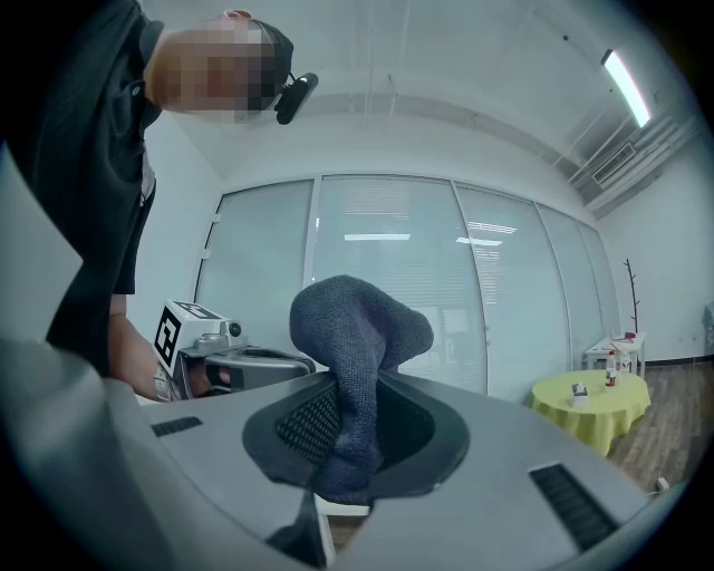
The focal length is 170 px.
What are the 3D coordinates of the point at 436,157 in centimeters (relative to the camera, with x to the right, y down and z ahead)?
(73.5, -119.7, 127.5)

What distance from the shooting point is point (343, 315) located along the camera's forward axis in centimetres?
10.0

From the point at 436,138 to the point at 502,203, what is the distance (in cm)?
96.1

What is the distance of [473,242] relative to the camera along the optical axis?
105.8 cm

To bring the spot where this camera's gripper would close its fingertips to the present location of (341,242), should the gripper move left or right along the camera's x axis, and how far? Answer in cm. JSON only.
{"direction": "left", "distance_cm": 9.8}

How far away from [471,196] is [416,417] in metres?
1.672

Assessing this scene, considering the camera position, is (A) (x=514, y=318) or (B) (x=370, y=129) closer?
(A) (x=514, y=318)

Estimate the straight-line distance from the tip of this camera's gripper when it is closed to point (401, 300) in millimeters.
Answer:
901

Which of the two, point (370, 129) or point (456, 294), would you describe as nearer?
point (456, 294)

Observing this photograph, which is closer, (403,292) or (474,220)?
(403,292)

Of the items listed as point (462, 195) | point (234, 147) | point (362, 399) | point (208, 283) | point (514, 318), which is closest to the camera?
point (362, 399)

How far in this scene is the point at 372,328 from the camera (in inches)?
4.18

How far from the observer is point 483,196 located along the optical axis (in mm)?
1187

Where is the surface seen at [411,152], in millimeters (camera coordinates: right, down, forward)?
(489, -1234, 1286)

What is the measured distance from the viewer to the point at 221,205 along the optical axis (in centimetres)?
119.0

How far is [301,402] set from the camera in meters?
0.064

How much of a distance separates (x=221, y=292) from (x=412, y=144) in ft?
6.853

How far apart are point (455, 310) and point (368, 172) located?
3.967 ft

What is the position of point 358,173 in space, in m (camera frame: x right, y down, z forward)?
(0.003, -0.895, 1.203)

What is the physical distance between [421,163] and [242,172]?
5.469 feet

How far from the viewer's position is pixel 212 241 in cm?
110.8

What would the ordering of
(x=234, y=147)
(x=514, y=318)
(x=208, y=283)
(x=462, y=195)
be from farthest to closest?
(x=234, y=147) → (x=462, y=195) → (x=208, y=283) → (x=514, y=318)

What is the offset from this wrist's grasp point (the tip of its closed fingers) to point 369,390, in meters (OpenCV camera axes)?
(0.014, 0.008, -0.018)

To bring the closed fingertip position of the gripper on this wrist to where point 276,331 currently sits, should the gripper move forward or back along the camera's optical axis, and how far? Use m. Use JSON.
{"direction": "forward", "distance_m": 0.831}

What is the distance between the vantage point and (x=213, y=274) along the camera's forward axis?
1.040m

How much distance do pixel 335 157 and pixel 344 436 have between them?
169.7cm

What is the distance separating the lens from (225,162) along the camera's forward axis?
1209mm
